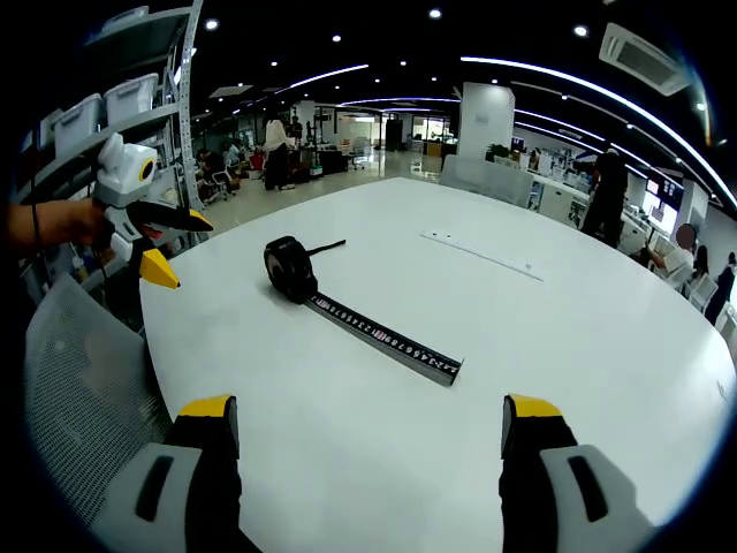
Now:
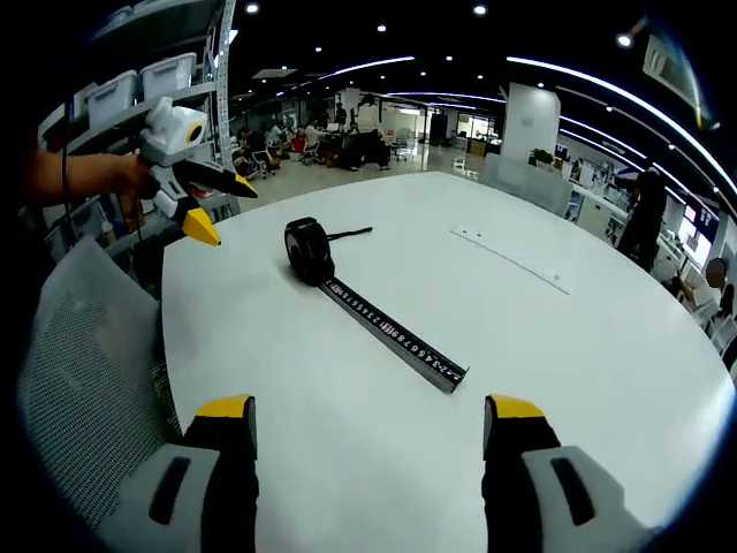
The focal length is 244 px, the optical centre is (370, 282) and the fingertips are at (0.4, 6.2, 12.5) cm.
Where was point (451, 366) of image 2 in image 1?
[446, 360]
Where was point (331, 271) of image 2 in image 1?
[314, 287]
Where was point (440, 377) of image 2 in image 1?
[437, 372]
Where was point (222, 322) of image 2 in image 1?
[209, 347]
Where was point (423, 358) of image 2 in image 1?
[418, 358]
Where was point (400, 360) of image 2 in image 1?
[395, 362]
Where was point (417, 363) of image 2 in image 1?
[413, 363]
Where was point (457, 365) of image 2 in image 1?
[452, 359]
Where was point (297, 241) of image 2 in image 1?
[279, 261]
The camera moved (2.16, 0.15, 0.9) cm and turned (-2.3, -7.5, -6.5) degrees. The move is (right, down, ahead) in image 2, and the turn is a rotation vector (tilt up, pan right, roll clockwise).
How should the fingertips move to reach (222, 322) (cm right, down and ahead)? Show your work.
In image 1: (209, 347)
Lens distortion: too large to triangulate
Depth by eye ≈ 28.8 cm
Right of the camera ≈ -20.3 cm
Down from the camera ≈ 5.4 cm
Offset = (right, down, depth) - fingertips = (-20.3, 5.4, 28.8) - (0.4, 6.2, 12.5) = (-20.7, -0.8, 16.3) cm
Is that point where the fingertips would close? no
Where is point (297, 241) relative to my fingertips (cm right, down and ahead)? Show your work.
In image 1: (279, 261)
Lens distortion: too large to triangulate
Depth by eye ≈ 33.0 cm
Right of the camera ≈ -10.3 cm
Down from the camera ≈ -5.8 cm
Offset = (right, down, depth) - fingertips = (-10.3, -5.8, 33.0) - (0.4, 6.2, 12.5) = (-10.7, -12.0, 20.5) cm
Is that point where the fingertips would close? no
